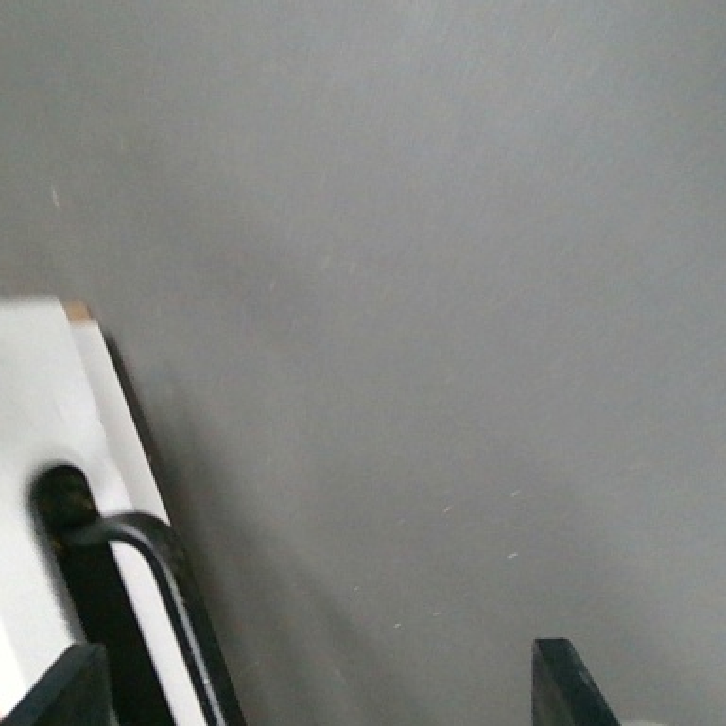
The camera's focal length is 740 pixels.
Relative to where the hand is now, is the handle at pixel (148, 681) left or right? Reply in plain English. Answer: I'd say left.
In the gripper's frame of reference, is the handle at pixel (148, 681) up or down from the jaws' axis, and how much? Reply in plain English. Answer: The gripper should go 0.023 metres down.
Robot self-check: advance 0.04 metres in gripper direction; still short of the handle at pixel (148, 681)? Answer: yes
